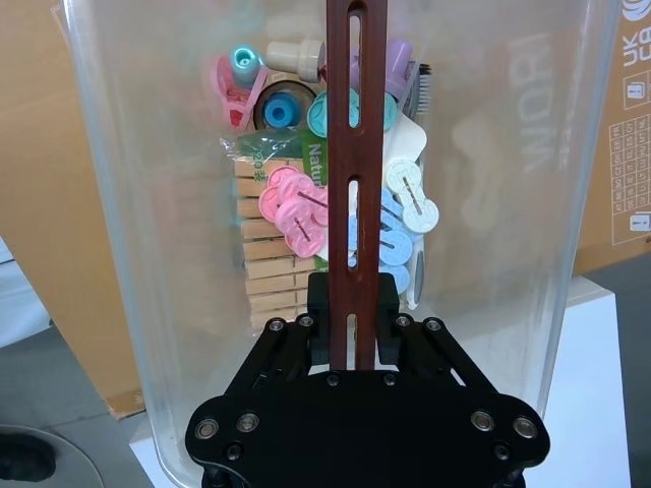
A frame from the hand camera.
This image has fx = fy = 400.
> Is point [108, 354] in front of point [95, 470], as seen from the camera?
Yes
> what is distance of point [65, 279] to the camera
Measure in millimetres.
375 mm
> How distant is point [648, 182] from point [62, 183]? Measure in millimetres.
550 mm
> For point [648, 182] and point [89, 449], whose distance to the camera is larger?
Point [89, 449]
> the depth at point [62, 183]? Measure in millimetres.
348 mm
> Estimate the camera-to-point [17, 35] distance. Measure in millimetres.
310 mm
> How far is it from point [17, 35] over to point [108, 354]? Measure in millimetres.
292 mm
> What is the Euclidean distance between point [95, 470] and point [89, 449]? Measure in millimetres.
71 mm
